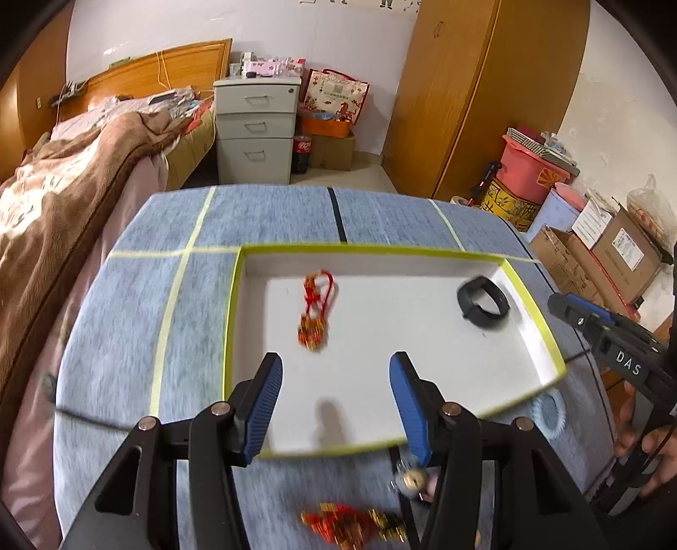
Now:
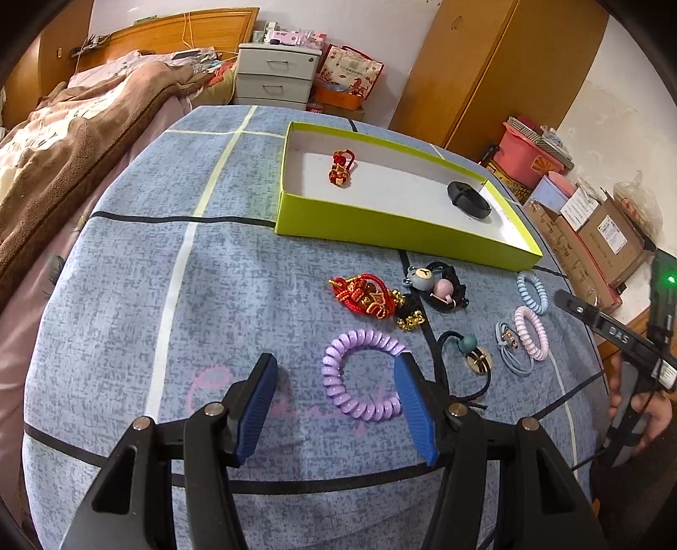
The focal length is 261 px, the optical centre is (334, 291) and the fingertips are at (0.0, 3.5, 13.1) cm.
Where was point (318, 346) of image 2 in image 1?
out of view
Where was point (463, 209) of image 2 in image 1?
[477, 323]
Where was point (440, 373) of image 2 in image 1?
out of view
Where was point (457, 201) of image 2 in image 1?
[469, 315]
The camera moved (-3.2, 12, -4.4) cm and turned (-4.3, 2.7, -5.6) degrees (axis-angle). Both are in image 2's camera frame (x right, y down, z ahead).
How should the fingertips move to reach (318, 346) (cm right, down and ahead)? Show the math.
Same point in image 1: out of view, so can't triangulate
Depth: about 13.7 cm
Right of the camera = (x - centre x) * depth / focal length = (318 - 334) * 13.7 / 261 = -0.8 cm
Down from the camera = (y - centre y) * depth / focal length = (346 - 291) * 13.7 / 261 = 2.9 cm
From the fingertips = (right, down, depth) - fingertips = (-0.8, 2.9, 13.7) - (0.0, 3.5, 13.1) = (-0.8, -0.6, 0.6) cm
Is that point where the fingertips would close? maybe
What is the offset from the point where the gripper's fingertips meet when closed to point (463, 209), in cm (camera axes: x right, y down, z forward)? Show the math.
Same point in image 1: (477, 323)
Lens distortion: too large to triangulate
Depth: about 26.5 cm
Right of the camera: about 15.0 cm
Down from the camera: about -9.5 cm
From the fingertips = (right, down, depth) - fingertips = (15.0, -9.5, 26.5) - (0.0, 3.5, 13.1) = (15.0, -13.0, 13.4) cm
Is that point where the fingertips would close? no
